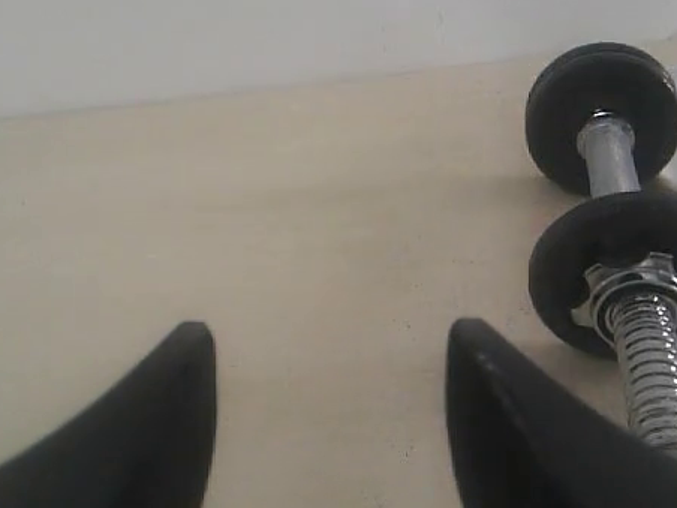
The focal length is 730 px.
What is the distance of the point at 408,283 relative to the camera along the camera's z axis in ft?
1.406

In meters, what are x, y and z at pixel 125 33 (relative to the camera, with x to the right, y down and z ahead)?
(-0.187, -0.193, 0.636)

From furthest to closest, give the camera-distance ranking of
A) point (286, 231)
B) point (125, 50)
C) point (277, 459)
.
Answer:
point (125, 50) > point (286, 231) > point (277, 459)

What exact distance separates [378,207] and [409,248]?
51 millimetres

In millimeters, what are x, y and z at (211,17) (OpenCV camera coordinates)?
(-111, -207, 634)

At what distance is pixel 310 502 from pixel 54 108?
48.9 centimetres

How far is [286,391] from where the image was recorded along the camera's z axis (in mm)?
376

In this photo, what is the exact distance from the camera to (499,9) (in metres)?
0.656

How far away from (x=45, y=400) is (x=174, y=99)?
361 mm

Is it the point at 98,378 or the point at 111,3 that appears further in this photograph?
the point at 111,3

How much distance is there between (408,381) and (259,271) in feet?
0.416

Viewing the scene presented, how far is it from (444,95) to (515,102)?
0.061 metres

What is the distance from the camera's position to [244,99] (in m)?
0.661

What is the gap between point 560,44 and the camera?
67.8 cm

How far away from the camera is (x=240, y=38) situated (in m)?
0.647

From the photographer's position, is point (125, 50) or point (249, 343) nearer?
point (249, 343)

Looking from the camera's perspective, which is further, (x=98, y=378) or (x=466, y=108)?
(x=466, y=108)

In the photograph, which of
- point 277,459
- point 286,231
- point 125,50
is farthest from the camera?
point 125,50

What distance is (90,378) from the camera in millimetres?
397

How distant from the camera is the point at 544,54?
67.8 centimetres

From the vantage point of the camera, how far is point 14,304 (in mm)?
456

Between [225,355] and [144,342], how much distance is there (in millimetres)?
50

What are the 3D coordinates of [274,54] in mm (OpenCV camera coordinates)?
(-58, -181, 659)
